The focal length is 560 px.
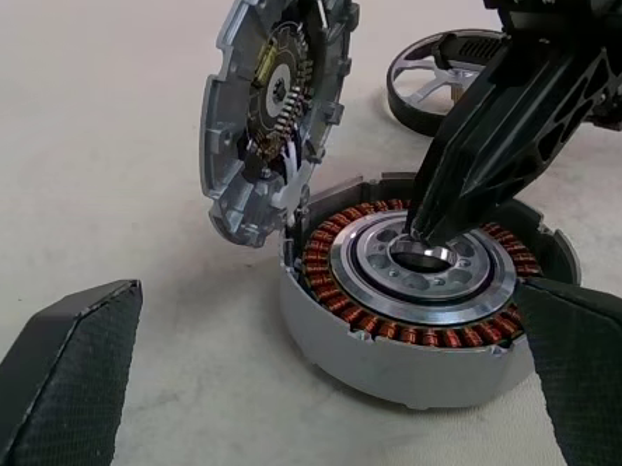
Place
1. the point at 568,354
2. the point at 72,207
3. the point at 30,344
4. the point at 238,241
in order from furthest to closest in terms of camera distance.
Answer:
the point at 72,207
the point at 238,241
the point at 568,354
the point at 30,344

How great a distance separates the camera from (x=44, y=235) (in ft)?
0.612

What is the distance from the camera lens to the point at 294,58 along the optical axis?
0.134 m

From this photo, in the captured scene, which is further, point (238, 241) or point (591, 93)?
point (591, 93)

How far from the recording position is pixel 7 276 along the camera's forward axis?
16.9cm

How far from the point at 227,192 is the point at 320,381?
5.8 cm

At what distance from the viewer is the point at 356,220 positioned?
0.162 m

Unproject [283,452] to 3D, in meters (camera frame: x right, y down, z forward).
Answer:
(-0.006, 0.050, 0.123)

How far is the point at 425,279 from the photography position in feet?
0.467

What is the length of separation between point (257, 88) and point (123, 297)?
5.6cm

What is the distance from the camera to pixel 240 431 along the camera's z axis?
12.7 cm

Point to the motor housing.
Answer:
(420,294)

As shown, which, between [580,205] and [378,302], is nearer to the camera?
[378,302]

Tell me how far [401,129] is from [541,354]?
0.587 ft

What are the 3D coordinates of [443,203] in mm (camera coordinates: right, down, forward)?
(34, -7, 144)

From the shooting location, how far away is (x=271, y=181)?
136 millimetres

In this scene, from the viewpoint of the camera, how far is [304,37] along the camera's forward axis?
0.136 meters

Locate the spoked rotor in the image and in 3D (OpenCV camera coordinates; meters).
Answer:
(447, 62), at (0.060, -0.076, 0.250)

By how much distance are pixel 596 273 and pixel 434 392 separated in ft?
0.272
